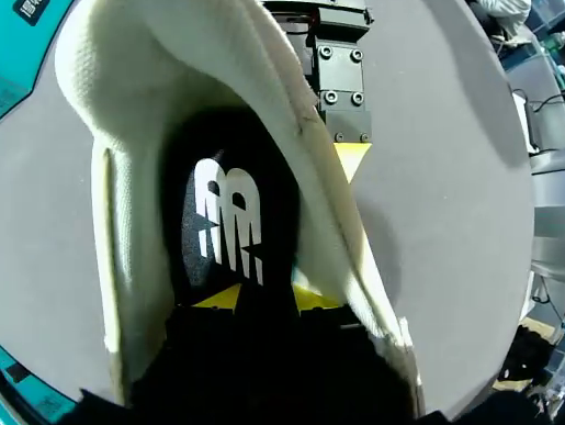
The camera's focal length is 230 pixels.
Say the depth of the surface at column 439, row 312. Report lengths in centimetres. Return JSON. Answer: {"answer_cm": 15.2}
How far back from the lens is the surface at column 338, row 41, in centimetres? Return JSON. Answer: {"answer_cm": 7.9}
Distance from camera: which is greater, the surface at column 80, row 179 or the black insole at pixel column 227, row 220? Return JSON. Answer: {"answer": "surface at column 80, row 179"}
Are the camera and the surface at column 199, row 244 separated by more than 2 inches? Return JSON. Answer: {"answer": true}
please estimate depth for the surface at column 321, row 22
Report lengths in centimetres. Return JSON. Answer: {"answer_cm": 6.8}
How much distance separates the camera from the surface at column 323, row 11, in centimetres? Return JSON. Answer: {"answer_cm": 6.6}
